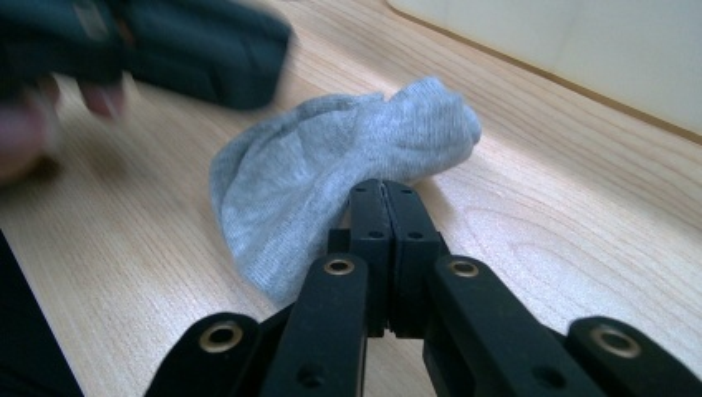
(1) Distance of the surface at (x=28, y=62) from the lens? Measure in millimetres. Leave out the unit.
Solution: 79
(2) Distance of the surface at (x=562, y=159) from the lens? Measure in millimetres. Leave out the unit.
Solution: 143
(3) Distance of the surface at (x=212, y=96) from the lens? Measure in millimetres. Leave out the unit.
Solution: 100
